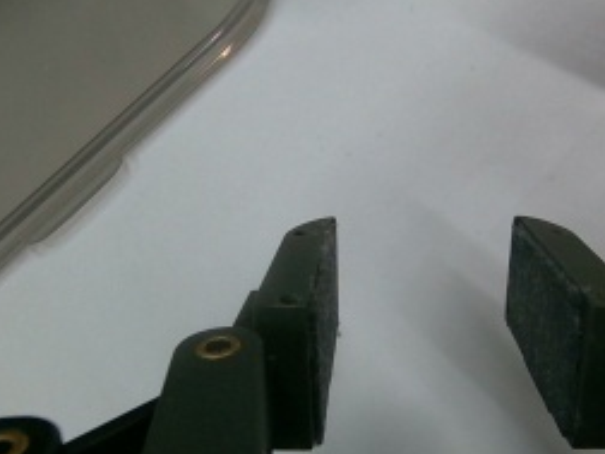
Is it the case that the point at (x=320, y=284) is closer to the camera than the point at (x=246, y=258)?
(A) No
(B) Yes
Answer:
B
Which of the two, the point at (x=298, y=313) or the point at (x=37, y=140), is further from the camera?
(A) the point at (x=298, y=313)
(B) the point at (x=37, y=140)
Answer:
B
Which is the more faraway one, the point at (x=75, y=332) or the point at (x=490, y=359)?
(A) the point at (x=490, y=359)
(B) the point at (x=75, y=332)
Answer:
B
